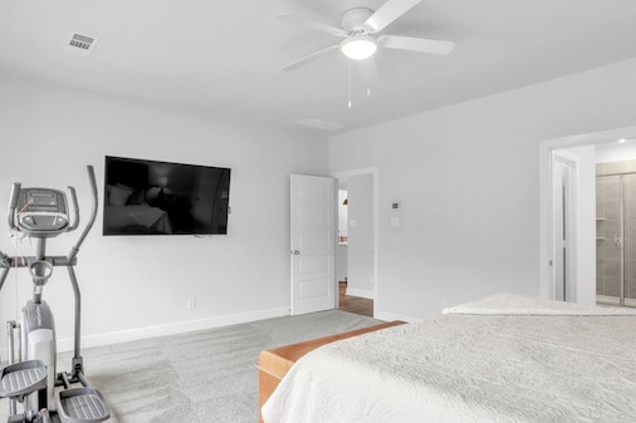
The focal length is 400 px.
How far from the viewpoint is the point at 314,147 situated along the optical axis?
6.01 metres

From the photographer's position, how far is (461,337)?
1956 mm

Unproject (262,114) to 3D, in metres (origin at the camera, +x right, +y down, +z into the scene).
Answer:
(-0.69, -1.18, 4.95)

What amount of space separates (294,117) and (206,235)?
1818 millimetres

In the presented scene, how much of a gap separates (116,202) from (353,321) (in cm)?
319

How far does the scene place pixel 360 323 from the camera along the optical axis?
521 centimetres

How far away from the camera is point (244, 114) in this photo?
4952 mm

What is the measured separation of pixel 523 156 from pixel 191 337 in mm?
3933

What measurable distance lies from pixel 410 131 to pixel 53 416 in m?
4.46

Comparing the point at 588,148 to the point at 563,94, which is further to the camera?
the point at 588,148

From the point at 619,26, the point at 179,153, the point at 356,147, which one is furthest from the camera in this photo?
the point at 356,147

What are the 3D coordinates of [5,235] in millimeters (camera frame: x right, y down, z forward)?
(-2861, 220, 3564)

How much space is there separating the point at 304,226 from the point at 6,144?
348cm

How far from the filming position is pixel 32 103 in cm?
372

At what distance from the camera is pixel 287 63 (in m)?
3.41

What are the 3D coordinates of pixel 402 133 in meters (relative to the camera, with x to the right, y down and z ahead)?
(1.06, -0.98, 5.16)

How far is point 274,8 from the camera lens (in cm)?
255

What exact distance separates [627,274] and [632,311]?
4.60m

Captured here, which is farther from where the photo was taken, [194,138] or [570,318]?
[194,138]

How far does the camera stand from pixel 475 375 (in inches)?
56.8

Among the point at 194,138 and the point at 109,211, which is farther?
the point at 194,138

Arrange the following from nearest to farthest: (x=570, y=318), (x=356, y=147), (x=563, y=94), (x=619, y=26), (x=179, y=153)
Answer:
(x=570, y=318), (x=619, y=26), (x=563, y=94), (x=179, y=153), (x=356, y=147)

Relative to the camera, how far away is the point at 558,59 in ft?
11.1
